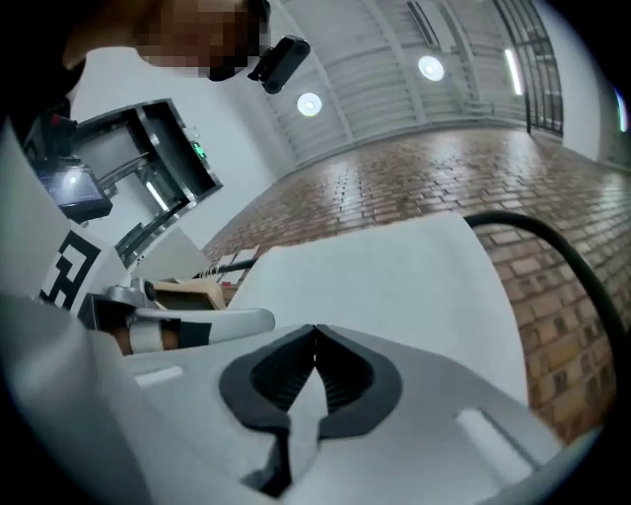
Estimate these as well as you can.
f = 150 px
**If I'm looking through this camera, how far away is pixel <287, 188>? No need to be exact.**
Around 2.0 m

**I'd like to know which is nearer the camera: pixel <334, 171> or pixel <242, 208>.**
Pixel <334, 171>

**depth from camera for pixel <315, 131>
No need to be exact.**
Around 3.3 m

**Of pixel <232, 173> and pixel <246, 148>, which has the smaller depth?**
Pixel <232, 173>

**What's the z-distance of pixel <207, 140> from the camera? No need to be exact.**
Around 1.9 m

